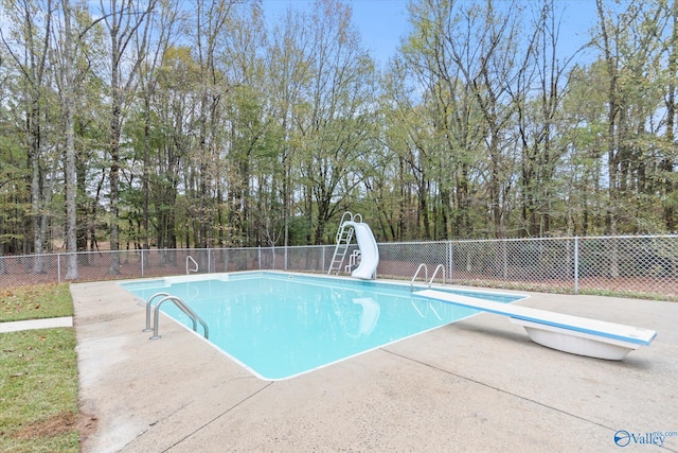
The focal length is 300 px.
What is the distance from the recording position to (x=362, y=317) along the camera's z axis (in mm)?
5734

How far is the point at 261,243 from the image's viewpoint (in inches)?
653

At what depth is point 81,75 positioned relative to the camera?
36.4 feet

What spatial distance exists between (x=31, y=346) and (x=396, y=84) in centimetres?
1316

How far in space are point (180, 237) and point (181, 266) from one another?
12.5m

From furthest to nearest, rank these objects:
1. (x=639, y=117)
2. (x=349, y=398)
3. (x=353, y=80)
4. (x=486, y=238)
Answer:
1. (x=353, y=80)
2. (x=486, y=238)
3. (x=639, y=117)
4. (x=349, y=398)

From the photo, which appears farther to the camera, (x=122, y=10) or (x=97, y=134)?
(x=97, y=134)

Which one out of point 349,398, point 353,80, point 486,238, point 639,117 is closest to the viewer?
point 349,398

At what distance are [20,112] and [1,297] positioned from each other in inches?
373

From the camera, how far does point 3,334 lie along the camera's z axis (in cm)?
370

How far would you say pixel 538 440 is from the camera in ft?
5.30

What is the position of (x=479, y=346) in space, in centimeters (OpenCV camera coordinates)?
(148, 126, 321)

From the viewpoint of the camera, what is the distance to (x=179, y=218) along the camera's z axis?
1800cm

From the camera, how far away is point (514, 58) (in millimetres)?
9727

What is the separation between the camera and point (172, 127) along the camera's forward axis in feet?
48.0

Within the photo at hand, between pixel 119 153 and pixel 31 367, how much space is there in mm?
11667

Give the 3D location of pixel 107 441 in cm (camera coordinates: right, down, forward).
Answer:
(-127, 118, 167)

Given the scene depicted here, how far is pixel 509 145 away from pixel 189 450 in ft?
37.1

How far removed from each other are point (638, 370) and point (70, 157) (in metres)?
13.6

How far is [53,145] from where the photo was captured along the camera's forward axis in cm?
1126

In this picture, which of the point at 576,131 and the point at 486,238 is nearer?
the point at 576,131

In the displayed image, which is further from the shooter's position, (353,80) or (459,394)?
(353,80)

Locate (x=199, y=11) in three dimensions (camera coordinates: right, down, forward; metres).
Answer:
(-5.63, -8.69, 12.28)
